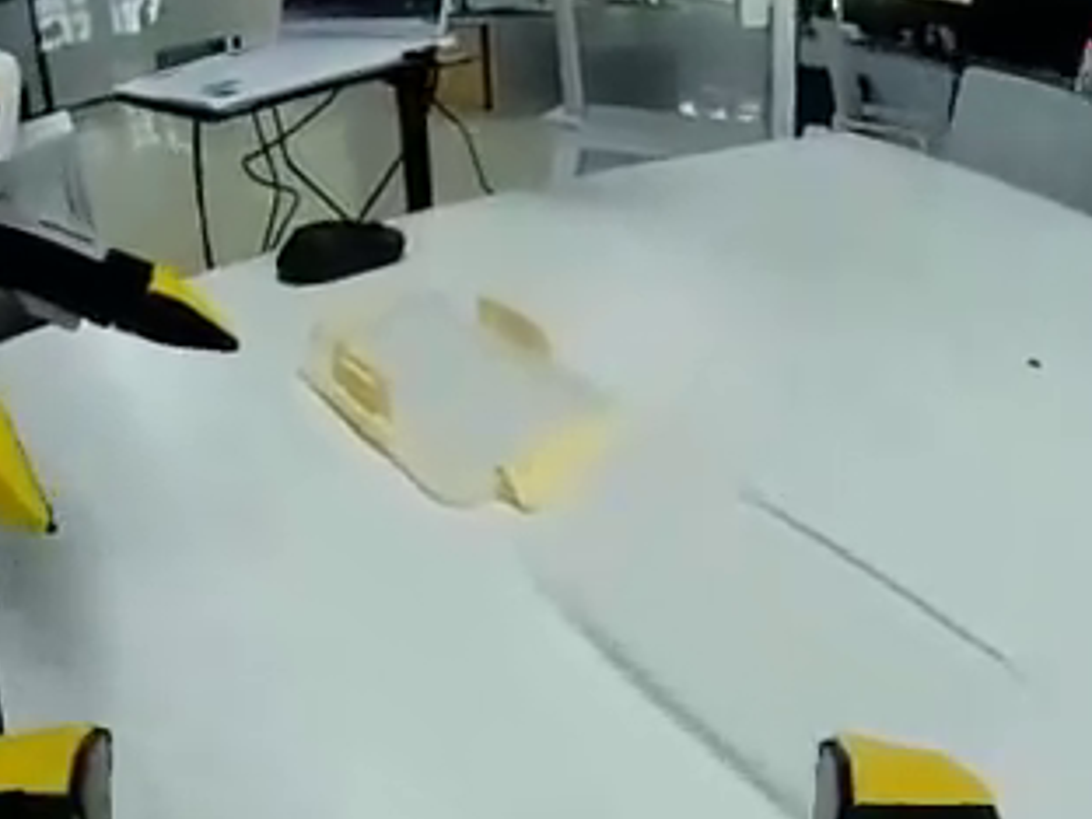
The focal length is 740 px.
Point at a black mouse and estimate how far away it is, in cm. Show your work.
Position in the image: (330, 250)
Endpoints: (278, 253), (400, 253)
Size in pixels = 400 - 278 = 122 px
Physical size ≈ 9.4 cm
Depth = focal length * physical size / size in pixels = 740 * 9.4 / 122 = 57.0 cm
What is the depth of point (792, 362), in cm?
39.5
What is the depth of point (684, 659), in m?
0.234
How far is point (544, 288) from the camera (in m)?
0.500
